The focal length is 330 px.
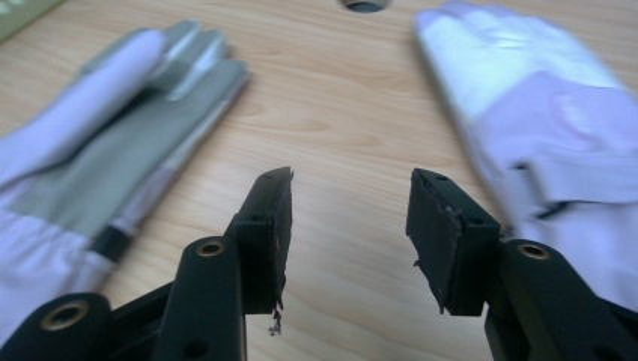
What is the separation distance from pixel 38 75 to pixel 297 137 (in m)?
0.227

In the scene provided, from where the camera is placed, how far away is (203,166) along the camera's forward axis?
212 millimetres

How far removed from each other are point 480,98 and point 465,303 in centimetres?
15.2

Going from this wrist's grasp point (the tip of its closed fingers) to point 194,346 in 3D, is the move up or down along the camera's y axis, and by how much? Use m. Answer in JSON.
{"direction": "down", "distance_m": 0.018}

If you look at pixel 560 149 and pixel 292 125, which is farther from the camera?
pixel 292 125

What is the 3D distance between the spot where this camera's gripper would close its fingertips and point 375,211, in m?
0.082

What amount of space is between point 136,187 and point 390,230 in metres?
0.143

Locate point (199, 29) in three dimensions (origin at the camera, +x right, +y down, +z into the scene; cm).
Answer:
(-9.6, -12.2, 26.2)

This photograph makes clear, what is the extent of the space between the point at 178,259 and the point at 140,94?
0.366 feet

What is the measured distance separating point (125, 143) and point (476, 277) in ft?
0.628

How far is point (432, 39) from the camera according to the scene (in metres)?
0.231

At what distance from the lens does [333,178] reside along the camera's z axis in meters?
0.204

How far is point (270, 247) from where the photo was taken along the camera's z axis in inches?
2.94

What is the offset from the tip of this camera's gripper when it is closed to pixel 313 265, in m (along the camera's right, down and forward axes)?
(-0.011, 0.039, 0.062)

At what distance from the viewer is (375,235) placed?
18.2 cm

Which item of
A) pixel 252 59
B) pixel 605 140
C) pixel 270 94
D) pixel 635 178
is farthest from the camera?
pixel 252 59

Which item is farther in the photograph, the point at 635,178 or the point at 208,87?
the point at 208,87

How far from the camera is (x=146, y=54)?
18.7 centimetres

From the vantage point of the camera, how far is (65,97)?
18.1 cm

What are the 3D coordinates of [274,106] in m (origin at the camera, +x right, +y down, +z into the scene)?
(-0.032, -0.054, 0.238)

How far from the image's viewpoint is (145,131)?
0.195 meters

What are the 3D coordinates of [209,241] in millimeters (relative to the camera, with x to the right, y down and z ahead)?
(-24, 14, 73)

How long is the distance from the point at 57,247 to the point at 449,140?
0.229 metres

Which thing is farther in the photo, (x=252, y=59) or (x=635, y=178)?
(x=252, y=59)

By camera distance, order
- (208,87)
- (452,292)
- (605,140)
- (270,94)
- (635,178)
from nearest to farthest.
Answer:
(452,292) → (635,178) → (605,140) → (208,87) → (270,94)

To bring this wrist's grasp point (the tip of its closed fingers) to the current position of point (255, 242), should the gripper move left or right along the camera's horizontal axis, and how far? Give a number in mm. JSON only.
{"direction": "left", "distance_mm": 23}

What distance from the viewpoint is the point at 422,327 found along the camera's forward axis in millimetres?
156
